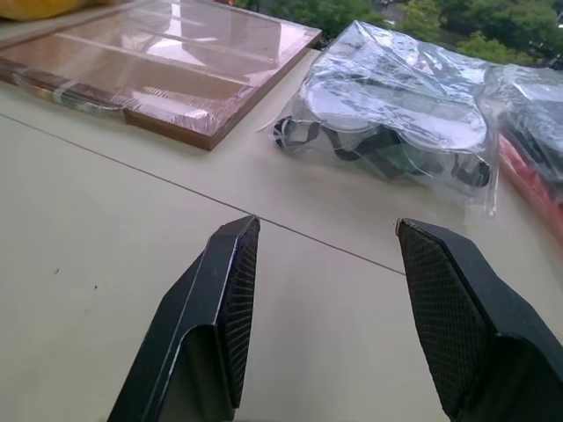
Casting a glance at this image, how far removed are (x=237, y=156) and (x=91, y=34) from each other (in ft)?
1.068

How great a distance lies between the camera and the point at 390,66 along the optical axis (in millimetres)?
376

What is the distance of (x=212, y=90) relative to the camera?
0.399 metres

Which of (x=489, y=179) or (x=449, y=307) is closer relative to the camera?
(x=449, y=307)

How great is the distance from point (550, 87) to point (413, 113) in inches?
9.65

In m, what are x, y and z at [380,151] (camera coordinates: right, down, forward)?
(0.089, -0.050, 0.297)

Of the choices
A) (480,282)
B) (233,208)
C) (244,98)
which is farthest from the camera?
(244,98)

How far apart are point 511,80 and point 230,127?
35.4cm

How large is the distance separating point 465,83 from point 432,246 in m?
0.391

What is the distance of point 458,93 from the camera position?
0.361 metres

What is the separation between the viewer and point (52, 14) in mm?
484

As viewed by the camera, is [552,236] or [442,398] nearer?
[442,398]

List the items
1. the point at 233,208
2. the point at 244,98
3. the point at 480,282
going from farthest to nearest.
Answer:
1. the point at 244,98
2. the point at 233,208
3. the point at 480,282

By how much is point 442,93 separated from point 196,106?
0.835 ft

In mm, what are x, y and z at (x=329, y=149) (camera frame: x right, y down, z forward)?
(47, -55, 312)

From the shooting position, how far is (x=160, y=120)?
1.083 ft

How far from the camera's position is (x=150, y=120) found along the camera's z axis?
0.331m

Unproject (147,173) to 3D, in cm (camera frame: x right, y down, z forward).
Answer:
(-11.0, -3.1, 29.4)

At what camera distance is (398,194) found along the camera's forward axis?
324mm

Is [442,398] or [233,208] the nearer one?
[442,398]

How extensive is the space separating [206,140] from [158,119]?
2.06 inches

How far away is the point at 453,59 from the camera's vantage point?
433 mm

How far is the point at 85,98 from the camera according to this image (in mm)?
343
